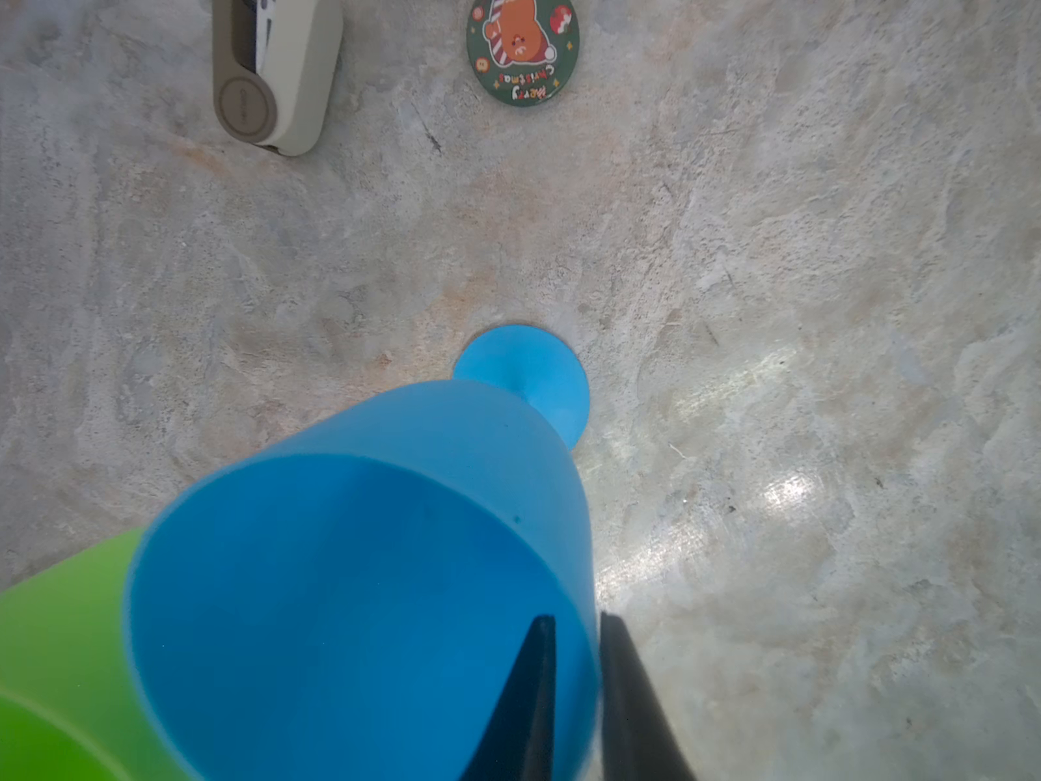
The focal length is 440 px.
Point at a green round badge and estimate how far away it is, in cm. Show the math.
Position in the image: (520, 34)
Edge pixels: (468, 53), (578, 53)
Span in the image = 578 - 468 = 110 px
Physical span ≈ 4.9 cm
Depth = focal length · physical span / span in the image = 440 · 4.9 / 110 = 19.6 cm
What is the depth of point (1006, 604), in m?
0.250
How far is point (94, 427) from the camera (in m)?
0.255
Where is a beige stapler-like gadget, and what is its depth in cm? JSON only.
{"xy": [273, 39], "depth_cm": 18.0}
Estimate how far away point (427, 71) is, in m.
0.202
